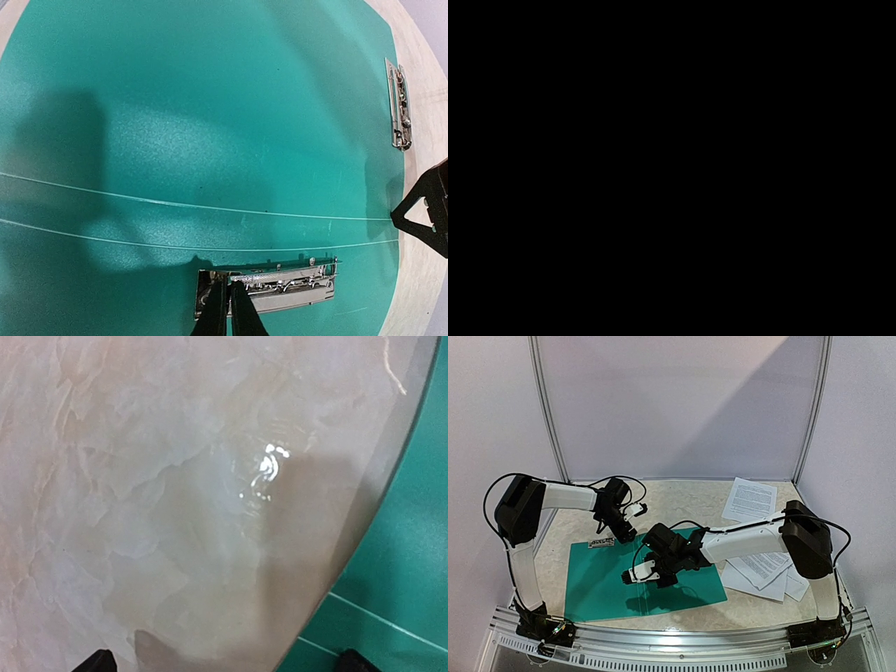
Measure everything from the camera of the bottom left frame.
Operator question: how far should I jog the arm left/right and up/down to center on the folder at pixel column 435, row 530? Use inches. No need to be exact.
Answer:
right by 3, then up by 2
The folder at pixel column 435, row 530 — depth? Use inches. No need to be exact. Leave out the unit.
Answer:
3
